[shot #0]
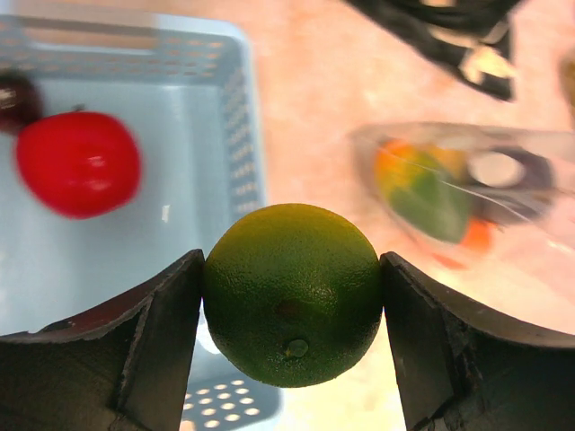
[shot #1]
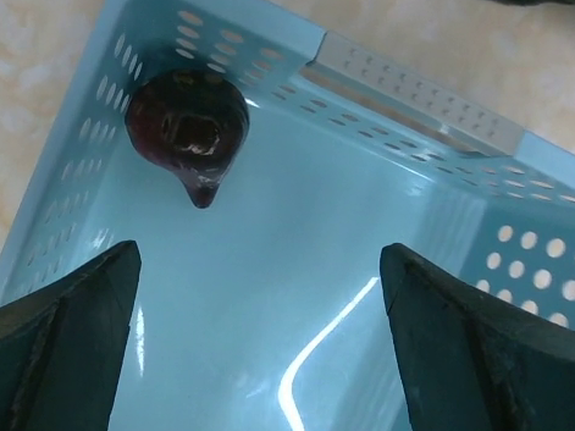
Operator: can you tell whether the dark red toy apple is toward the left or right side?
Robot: left
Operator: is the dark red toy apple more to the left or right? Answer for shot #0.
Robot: left
